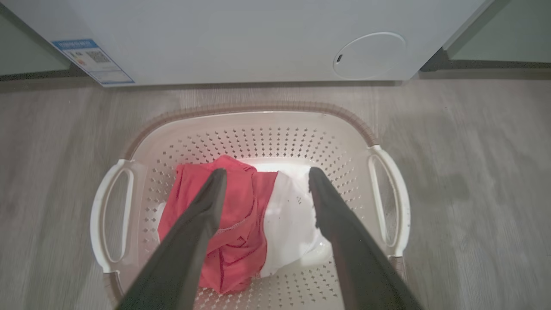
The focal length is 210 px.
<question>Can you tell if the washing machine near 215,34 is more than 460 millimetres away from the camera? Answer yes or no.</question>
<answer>No.</answer>
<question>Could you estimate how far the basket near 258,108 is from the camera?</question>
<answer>The basket near 258,108 sits about 271 millimetres away.</answer>
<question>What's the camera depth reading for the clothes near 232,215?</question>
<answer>Looks like 280 millimetres.</answer>
